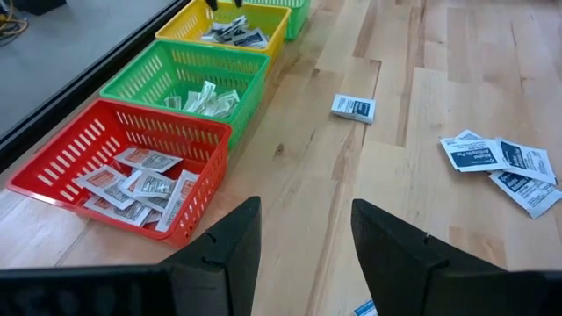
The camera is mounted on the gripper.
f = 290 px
Question: how far left right up down to get on the yellow bin at (188, 25)
Answer: 0.149 m to the left, 0.104 m up.

Question: How far must the jaws travel forward to reach the level of the white sachet at (102, 181)?
Answer: Roughly 0.158 m.

Question: Please say if the white sachet at (102, 181) is on the left or right of the tool.
Answer: Left.

Question: Approach-axis distance from fingertips to the yellow bin at (188, 25), please.
Answer: Roughly 0.356 m.

